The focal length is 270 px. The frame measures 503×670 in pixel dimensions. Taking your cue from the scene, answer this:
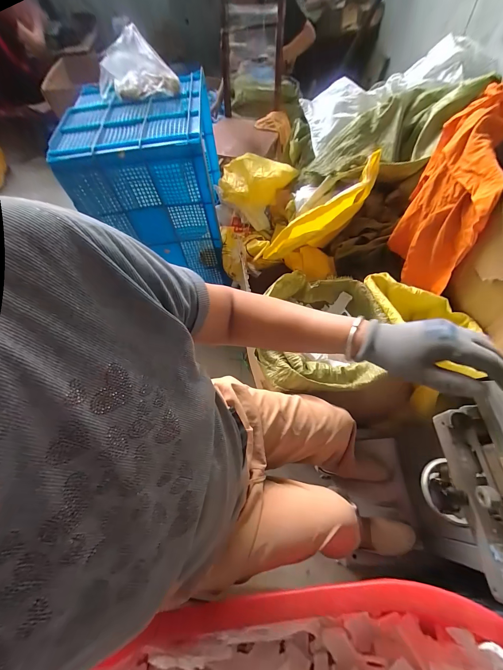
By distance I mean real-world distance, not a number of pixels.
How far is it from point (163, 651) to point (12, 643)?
427 mm

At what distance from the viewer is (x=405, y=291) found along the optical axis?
2.827 ft

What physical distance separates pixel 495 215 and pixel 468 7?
1.661 m

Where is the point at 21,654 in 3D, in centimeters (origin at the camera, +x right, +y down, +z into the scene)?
(-14.2, 19.6, 16.6)

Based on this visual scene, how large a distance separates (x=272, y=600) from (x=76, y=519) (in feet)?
1.386

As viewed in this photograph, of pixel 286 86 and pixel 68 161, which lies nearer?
pixel 68 161

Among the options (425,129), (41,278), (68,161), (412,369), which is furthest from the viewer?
(425,129)

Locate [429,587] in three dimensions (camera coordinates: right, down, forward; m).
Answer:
(0.280, 0.398, 0.426)

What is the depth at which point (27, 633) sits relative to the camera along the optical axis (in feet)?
0.552

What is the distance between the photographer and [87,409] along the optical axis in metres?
0.198

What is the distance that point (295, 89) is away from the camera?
161.1 centimetres

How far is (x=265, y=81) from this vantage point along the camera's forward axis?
1440 millimetres

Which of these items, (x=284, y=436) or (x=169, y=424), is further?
(x=284, y=436)

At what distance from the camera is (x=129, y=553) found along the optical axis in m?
0.223

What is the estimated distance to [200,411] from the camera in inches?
11.48

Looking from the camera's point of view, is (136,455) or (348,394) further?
(348,394)

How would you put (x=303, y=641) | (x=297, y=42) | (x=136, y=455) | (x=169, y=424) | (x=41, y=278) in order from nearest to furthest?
1. (x=41, y=278)
2. (x=136, y=455)
3. (x=169, y=424)
4. (x=303, y=641)
5. (x=297, y=42)

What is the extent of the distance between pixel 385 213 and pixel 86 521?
3.908ft

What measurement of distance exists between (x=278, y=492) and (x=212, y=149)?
1373 millimetres

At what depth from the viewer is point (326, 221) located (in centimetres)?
95.5

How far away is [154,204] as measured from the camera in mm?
987

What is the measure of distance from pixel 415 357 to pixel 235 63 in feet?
6.753

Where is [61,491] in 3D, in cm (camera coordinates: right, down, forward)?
(-12.8, 10.6, 18.2)
